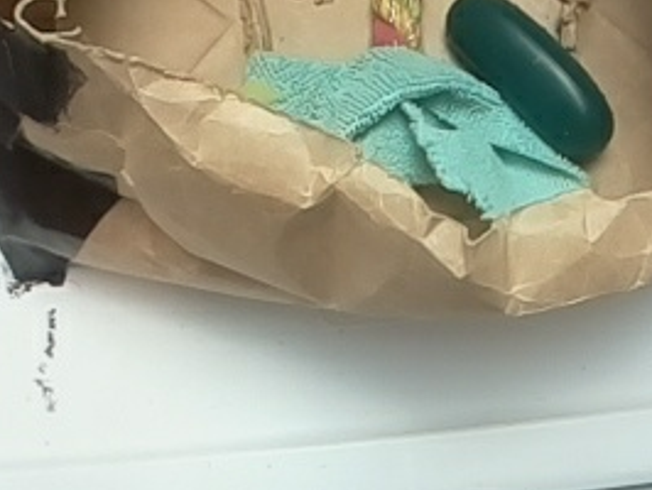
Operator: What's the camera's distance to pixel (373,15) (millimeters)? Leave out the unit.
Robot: 289
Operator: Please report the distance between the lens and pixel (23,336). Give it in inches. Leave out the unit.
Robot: 11.2
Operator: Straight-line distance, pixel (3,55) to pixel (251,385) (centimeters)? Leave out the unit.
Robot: 13.8
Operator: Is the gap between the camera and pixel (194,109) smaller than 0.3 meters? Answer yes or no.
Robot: Yes.
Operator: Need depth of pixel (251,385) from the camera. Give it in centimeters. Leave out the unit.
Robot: 28.0
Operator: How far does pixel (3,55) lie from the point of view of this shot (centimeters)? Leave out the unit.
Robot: 19.0
